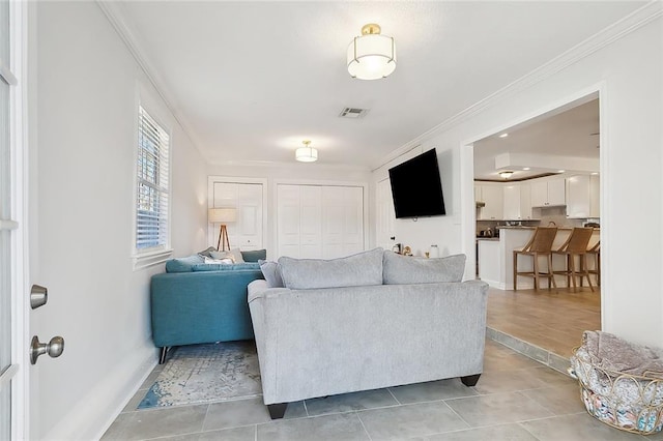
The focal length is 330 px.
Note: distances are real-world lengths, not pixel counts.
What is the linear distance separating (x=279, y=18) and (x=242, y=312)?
2200 millimetres

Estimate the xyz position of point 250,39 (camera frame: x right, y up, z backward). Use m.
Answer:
(-0.57, 1.28, -2.35)

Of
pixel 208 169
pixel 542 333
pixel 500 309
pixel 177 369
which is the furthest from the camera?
pixel 208 169

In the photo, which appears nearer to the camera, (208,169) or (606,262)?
(606,262)

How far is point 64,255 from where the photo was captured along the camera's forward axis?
150 centimetres

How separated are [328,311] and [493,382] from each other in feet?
4.50

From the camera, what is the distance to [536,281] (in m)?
5.24

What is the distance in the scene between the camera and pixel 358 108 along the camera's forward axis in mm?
3678

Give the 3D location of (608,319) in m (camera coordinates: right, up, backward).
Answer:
(1.89, -0.68, -2.28)

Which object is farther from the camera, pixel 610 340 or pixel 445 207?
pixel 445 207

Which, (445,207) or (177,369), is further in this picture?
(445,207)

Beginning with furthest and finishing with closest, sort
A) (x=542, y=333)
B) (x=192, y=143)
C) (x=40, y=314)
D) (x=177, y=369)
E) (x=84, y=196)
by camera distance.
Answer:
(x=192, y=143)
(x=542, y=333)
(x=177, y=369)
(x=84, y=196)
(x=40, y=314)

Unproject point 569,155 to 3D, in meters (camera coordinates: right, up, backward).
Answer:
(4.19, 1.14, -5.88)

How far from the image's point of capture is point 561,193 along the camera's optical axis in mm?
7230

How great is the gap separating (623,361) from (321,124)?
11.7 feet

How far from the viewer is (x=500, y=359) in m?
2.76

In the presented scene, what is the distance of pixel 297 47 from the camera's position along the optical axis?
2434 mm

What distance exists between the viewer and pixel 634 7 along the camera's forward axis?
2.04 m

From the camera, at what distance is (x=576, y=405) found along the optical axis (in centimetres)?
202

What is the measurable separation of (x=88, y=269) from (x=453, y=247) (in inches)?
145

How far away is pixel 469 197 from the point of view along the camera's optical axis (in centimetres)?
395

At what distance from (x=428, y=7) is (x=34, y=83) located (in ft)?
6.58

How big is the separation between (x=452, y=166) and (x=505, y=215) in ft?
17.6
